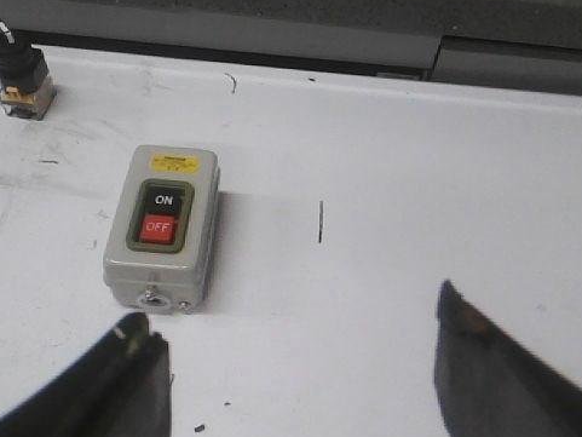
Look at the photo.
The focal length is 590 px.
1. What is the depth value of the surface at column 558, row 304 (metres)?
0.404
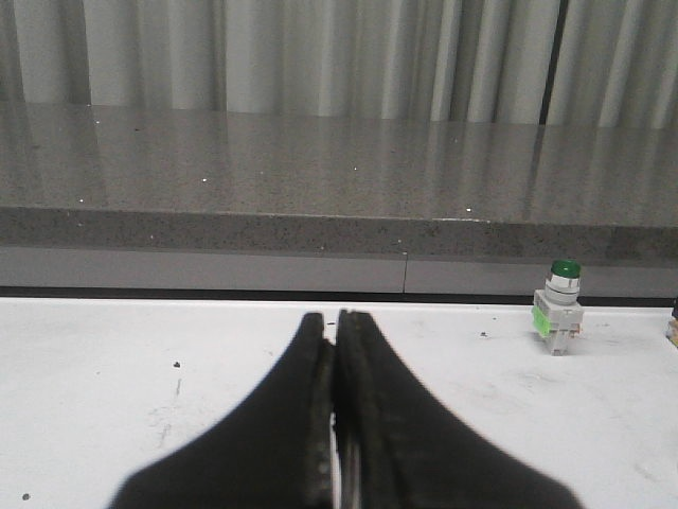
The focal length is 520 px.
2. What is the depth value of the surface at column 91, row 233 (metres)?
0.505
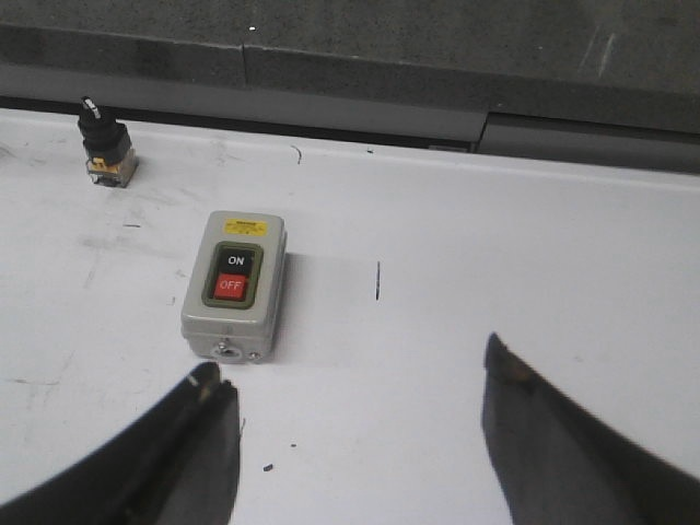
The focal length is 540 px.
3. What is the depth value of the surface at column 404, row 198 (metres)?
0.488
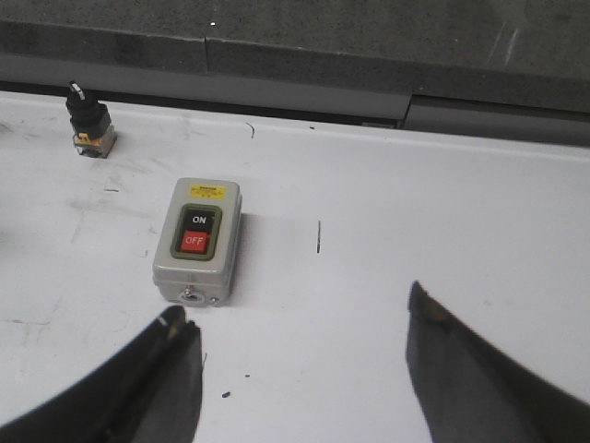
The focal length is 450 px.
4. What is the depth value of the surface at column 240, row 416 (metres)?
0.324
